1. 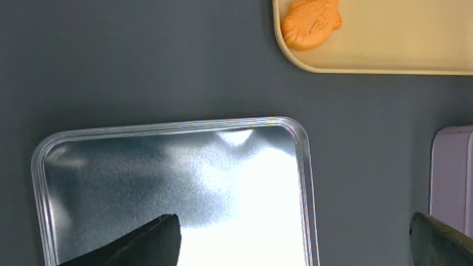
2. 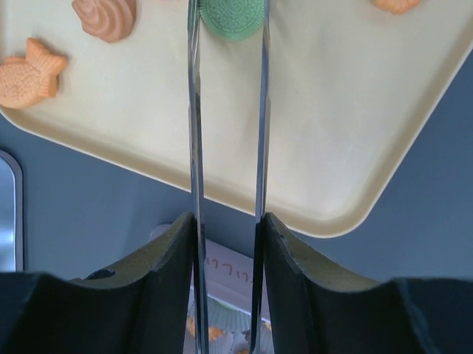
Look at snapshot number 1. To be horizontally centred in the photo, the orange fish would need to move left.
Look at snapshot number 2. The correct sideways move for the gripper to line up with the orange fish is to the left.
